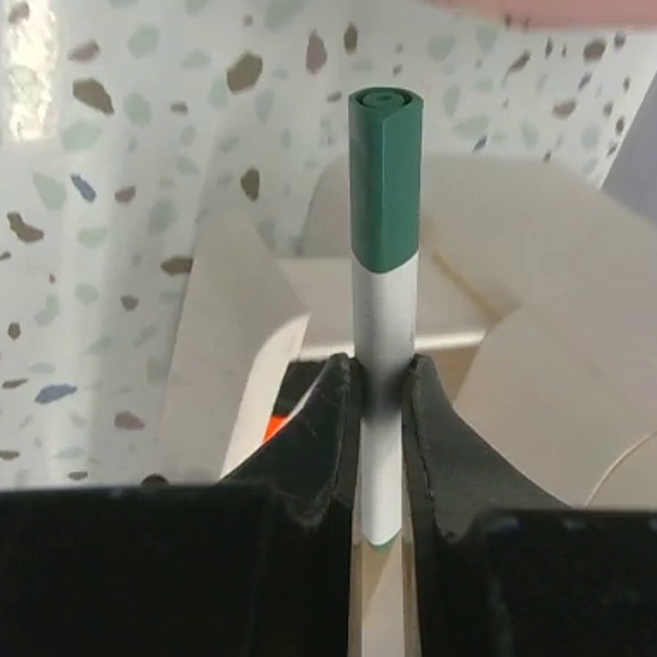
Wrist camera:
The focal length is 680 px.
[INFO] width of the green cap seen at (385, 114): 1 cm
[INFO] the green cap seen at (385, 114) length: 3 cm
